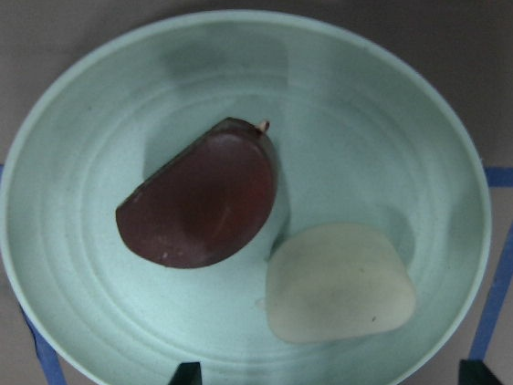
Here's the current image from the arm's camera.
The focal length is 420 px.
**Question:** In the camera image, if the gripper moves a little to the right, is it moving toward or away from the dark bun at (x=201, y=210)?
**Answer:** away from

**Question:** From the camera's view, is it untrue that the cream bun at (x=338, y=284) is not to the left of the dark bun at (x=201, y=210)?
**Answer:** no

**Question:** Which half of the photo could you skip when looking for the cream bun at (x=338, y=284), left or right?
**Answer:** left

